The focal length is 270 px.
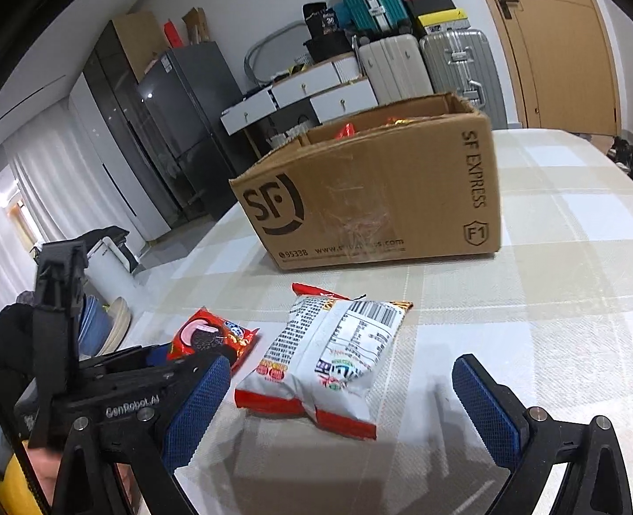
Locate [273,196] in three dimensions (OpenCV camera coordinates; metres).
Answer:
(-0.036, -0.051, 0.218)

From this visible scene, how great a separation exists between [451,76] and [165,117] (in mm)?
2098

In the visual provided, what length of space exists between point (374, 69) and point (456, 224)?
1428 mm

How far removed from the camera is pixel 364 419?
114 mm

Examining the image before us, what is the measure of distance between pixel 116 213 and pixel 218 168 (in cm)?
200.8

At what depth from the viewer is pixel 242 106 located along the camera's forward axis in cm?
157.2

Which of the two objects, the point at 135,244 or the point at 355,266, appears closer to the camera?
the point at 355,266

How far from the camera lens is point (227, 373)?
0.10m

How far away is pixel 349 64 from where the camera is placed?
1210 mm

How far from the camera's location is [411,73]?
112.0 centimetres

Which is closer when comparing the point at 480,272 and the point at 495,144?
the point at 480,272

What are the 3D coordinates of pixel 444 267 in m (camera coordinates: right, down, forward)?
(0.100, 0.006, 0.196)

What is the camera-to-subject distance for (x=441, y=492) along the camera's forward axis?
84 millimetres

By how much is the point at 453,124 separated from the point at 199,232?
8.378 feet

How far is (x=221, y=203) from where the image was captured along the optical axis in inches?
89.17

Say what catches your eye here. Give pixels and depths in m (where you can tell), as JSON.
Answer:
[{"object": "wooden door", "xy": [549, 51]}, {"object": "dark fridge", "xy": [184, 121], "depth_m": 1.785}, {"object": "open cardboard box", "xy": [373, 196], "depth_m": 0.184}]

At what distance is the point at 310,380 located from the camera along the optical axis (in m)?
0.12

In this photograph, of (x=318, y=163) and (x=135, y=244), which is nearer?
(x=318, y=163)
